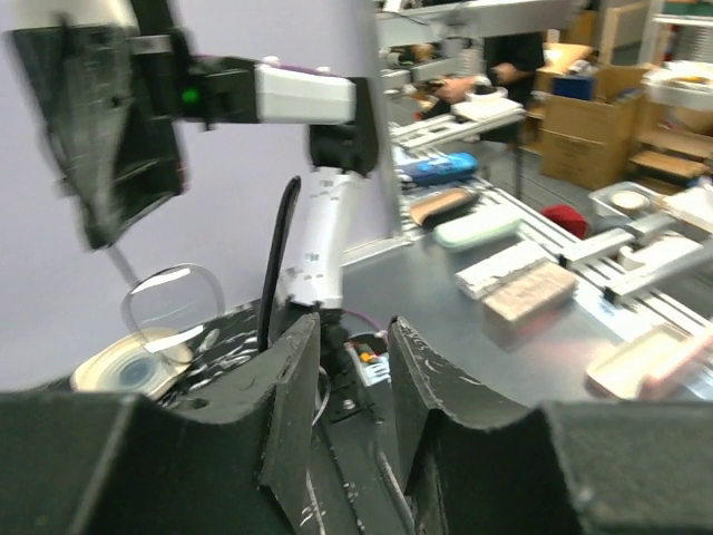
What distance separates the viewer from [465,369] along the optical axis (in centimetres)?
66.7

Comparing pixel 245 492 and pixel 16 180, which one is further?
pixel 16 180

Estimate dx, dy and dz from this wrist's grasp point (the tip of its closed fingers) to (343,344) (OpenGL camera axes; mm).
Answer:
(-19, -89, -491)

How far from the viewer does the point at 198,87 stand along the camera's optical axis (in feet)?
1.166

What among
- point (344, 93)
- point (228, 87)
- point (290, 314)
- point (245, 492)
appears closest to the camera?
point (245, 492)

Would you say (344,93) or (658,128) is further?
(658,128)

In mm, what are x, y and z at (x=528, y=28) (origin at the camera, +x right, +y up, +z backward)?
(368, 524, -927)

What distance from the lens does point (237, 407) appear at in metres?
0.073

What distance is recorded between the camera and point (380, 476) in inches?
21.89

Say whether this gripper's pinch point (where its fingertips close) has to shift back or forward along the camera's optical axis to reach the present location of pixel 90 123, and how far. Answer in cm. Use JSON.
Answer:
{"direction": "forward", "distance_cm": 7.7}

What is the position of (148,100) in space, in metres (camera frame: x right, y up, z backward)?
(-0.127, 0.104, -0.262)

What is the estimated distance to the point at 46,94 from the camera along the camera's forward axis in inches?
8.90

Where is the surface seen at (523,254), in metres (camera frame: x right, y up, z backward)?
(0.309, 0.032, -0.812)

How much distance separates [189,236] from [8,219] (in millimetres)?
284

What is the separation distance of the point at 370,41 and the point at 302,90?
0.345 m

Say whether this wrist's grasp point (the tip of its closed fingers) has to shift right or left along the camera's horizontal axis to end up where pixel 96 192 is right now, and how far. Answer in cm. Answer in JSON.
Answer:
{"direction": "left", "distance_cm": 12.8}

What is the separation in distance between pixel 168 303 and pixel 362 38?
2.075ft

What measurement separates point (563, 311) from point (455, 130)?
0.865 meters

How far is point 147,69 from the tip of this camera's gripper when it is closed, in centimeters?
21.9

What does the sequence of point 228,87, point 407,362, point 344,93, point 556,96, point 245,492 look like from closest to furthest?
point 245,492 < point 407,362 < point 228,87 < point 344,93 < point 556,96

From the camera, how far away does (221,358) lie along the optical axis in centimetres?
77.6

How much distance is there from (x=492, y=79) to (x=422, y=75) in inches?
20.50

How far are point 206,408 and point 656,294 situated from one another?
2.731ft

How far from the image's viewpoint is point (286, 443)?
92mm

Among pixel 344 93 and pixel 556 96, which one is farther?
pixel 556 96

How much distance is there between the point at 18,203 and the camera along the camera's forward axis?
70.3 centimetres

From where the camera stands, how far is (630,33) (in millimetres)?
3825
